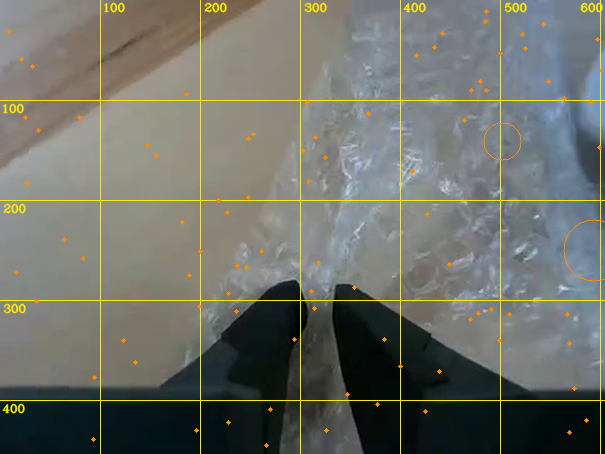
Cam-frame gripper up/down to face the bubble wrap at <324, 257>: Up
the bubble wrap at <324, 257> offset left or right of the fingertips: 3 mm right
